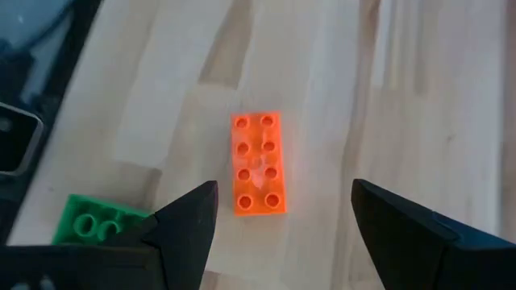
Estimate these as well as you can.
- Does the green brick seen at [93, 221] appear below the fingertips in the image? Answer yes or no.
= yes
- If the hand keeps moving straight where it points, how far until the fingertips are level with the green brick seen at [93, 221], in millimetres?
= 36
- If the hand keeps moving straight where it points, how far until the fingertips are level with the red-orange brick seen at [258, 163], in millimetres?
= 51
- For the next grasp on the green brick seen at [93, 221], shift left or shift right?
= left
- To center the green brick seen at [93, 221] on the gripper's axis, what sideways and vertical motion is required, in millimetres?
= left 115 and down 44
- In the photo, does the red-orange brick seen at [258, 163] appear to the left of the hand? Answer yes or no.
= yes
